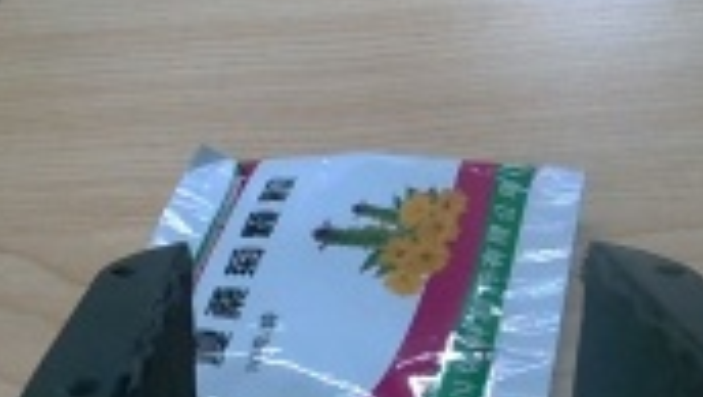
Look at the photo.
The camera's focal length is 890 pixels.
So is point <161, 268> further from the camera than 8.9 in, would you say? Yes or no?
no
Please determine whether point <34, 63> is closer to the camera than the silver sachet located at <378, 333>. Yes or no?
no
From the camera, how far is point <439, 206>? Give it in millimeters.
168 mm
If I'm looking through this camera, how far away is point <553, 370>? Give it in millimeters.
156 mm
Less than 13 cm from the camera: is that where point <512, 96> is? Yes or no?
no
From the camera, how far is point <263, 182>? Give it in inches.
7.2 in
